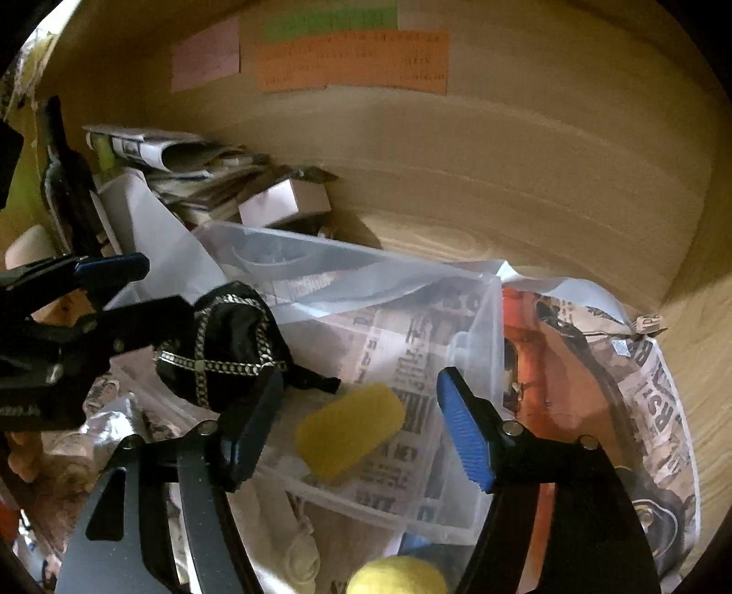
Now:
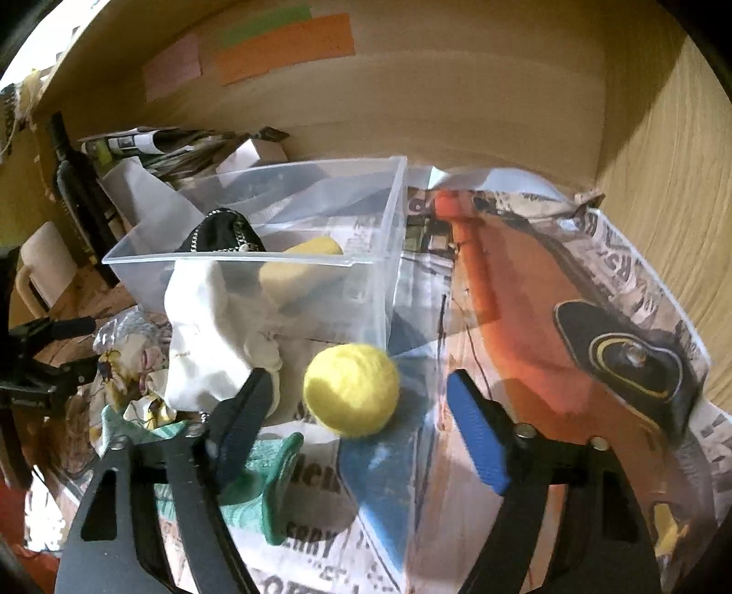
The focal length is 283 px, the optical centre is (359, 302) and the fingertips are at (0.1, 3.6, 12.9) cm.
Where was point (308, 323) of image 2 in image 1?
[346, 493]
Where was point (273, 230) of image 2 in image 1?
[303, 316]
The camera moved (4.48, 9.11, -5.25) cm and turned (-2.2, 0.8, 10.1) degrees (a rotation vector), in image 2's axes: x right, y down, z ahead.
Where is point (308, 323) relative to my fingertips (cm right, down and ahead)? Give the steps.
Match in image 1: (346, 493)
Lens distortion: too large to triangulate
Depth by eye ~ 17.4 cm
Right of the camera = (x - centre x) * depth / focal length = (308 - 359) * 17.4 / 283 = -3.1 cm
Down from the camera = (y - centre y) * depth / focal length = (323 - 302) * 17.4 / 283 = 1.3 cm
From the fingertips = (right, down, depth) - fingertips = (-3.1, 1.3, 17.4) - (0.1, 3.6, 12.9) = (-3.2, -2.3, 4.5) cm
Is that point where the fingertips would close? no
